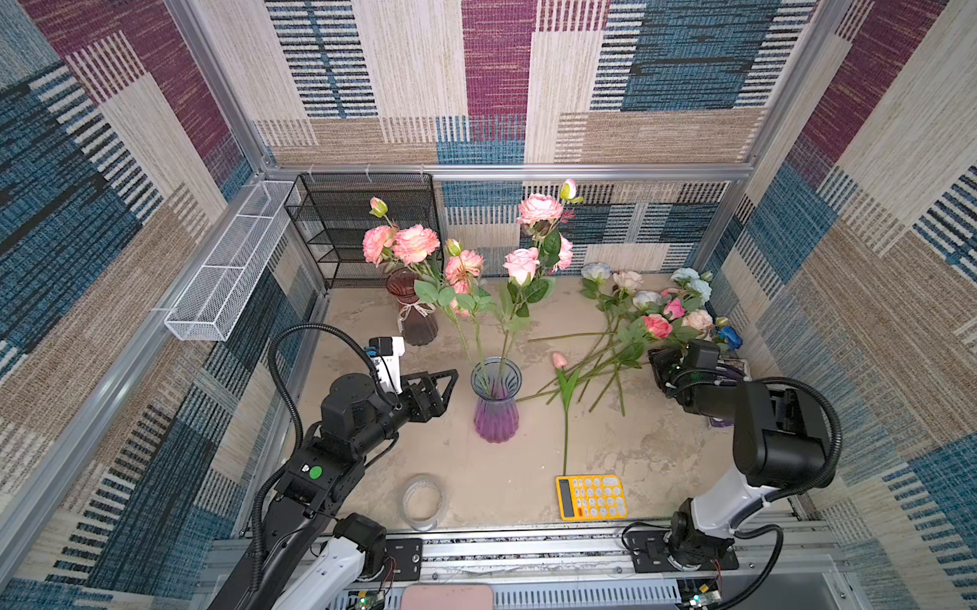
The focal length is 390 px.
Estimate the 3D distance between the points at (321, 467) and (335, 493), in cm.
3.6
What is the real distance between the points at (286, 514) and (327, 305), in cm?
82.4
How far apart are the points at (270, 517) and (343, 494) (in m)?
0.081
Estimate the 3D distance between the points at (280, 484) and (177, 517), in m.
0.393
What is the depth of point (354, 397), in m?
0.494
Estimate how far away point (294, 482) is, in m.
0.475
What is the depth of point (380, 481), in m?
0.838
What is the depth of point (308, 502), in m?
0.460
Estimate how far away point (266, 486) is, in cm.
47.6
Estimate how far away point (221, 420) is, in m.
0.799
